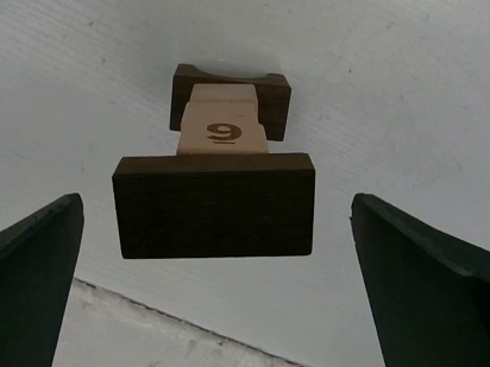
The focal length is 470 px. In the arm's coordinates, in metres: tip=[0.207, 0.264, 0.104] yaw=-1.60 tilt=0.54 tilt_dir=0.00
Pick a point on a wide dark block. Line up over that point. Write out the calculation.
Wide dark block: at (215, 206)
Spot straight below the gripper: (220, 194)
Error right in the picture ≈ -0.001 m
Error up in the picture ≈ 0.001 m
Picture right, in the arm's axes = (cos(yaw), sin(yaw)) = (cos(-1.60), sin(-1.60)) = (-0.029, -1.000)
Picture up, in the arm's axes = (-sin(yaw), cos(yaw)) = (1.000, -0.029)
Move = error right · picture right + error up · picture up = -0.001 · (-0.029, -1.000) + 0.001 · (1.000, -0.029) = (0.001, 0.001) m
Goal = tip + move = (0.207, 0.264) + (0.001, 0.001) = (0.208, 0.265) m
Length of the move = √(0.001² + 0.001²) = 0.001 m
Lined up already (within 0.02 m)? 0.001 < 0.02, so yes
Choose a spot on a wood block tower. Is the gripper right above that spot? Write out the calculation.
Wood block tower: at (218, 137)
Spot straight below the gripper: (220, 194)
Error right in the picture ≈ -0.001 m
Error up in the picture ≈ 0.014 m
Picture right, in the arm's axes = (cos(yaw), sin(yaw)) = (cos(-1.60), sin(-1.60)) = (-0.029, -1.000)
Picture up, in the arm's axes = (-sin(yaw), cos(yaw)) = (1.000, -0.029)
Move = error right · picture right + error up · picture up = -0.001 · (-0.029, -1.000) + 0.014 · (1.000, -0.029) = (0.014, 0.001) m
Goal = tip + move = (0.207, 0.264) + (0.014, 0.001) = (0.221, 0.265) m
Length of the move = √(0.014² + 0.001²) = 0.014 m
Lined up (within 0.02 m)? 0.014 < 0.02, so yes
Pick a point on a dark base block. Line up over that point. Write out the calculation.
Dark base block: at (274, 109)
Spot straight below the gripper: (220, 194)
Error right in the picture ≈ 0.025 m
Error up in the picture ≈ 0.003 m
Picture right, in the arm's axes = (cos(yaw), sin(yaw)) = (cos(-1.60), sin(-1.60)) = (-0.029, -1.000)
Picture up, in the arm's axes = (-sin(yaw), cos(yaw)) = (1.000, -0.029)
Move = error right · picture right + error up · picture up = 0.025 · (-0.029, -1.000) + 0.003 · (1.000, -0.029) = (0.002, -0.025) m
Goal = tip + move = (0.207, 0.264) + (0.002, -0.025) = (0.209, 0.239) m
Length of the move = √(0.002² + (-0.025)²) = 0.025 m
Lined up already (within 0.02 m)? 0.025 ≥ 0.02, so no
